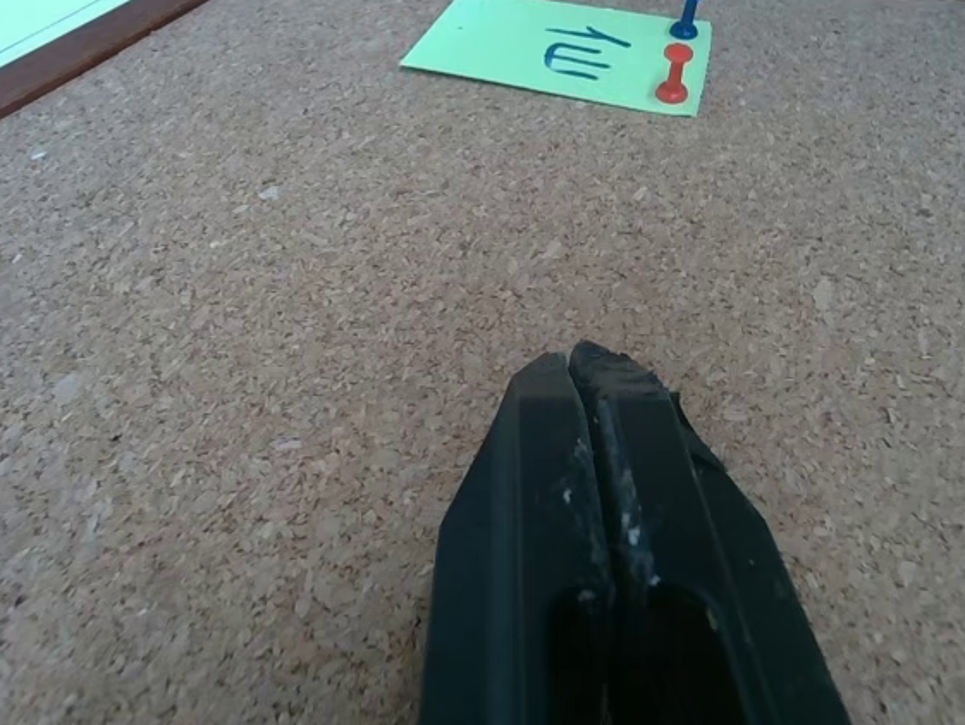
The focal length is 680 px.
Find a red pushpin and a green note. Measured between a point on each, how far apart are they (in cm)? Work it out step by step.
Red pushpin: at (673, 92), depth ≈ 16.1 cm
Green note: at (599, 54), depth ≈ 17.8 cm
Difference across the image ≈ 2.2 cm
Depth difference = 17.8 - 16.1 = 1.7 cm
Straight-line distance = √(difference across the image² + depth difference²) = √(2.2² + 1.7²) = 2.8 cm
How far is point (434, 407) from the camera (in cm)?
10.5
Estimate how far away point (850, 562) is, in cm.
8.9
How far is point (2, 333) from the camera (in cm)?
11.6
